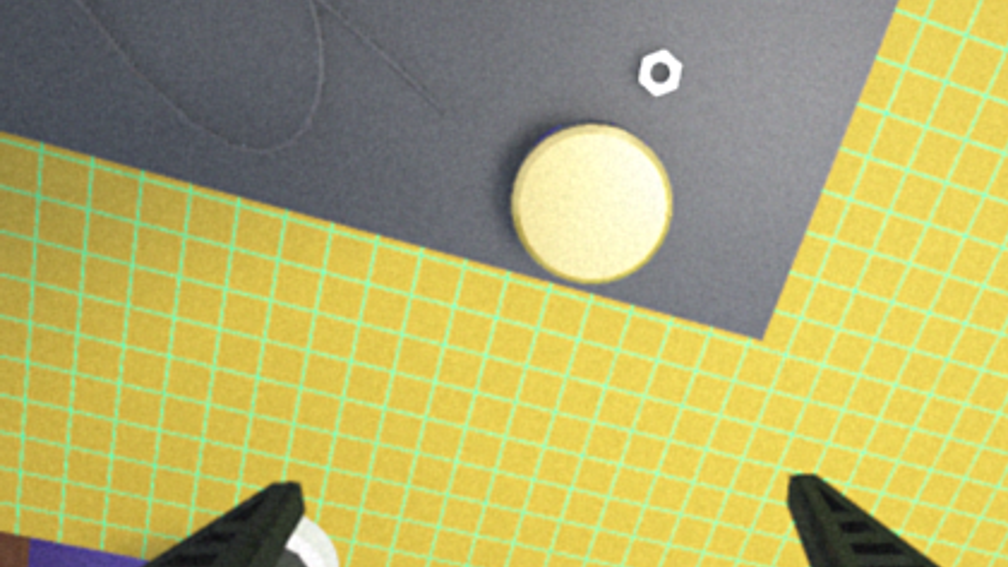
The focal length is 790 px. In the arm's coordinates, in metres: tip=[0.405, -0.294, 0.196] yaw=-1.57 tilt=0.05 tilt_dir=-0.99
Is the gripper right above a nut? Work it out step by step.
Nut: pixel (673, 73)
Where the gripper would land: (554, 182)
Gap right in the picture ≈ 0.064 m
Gap up in the picture ≈ 0.051 m
Picture right, in the arm's axes = (cos(yaw), sin(yaw)) = (cos(-1.57), sin(-1.57)) = (0.001, -1.000)
Picture up, in the arm's axes = (-sin(yaw), cos(yaw)) = (1.000, 0.001)
Move = gap right × picture right + gap up × picture up = 0.064 × (0.001, -1.000) + 0.051 × (1.000, 0.001) = (0.051, -0.064) m
Target = tip + move = (0.405, -0.294) + (0.051, -0.064) = (0.456, -0.358) m
Distance to move = √(0.051² + (-0.064)²) = 0.082 m
Lined up (within 0.02 m)? 0.082 ≥ 0.02, so no
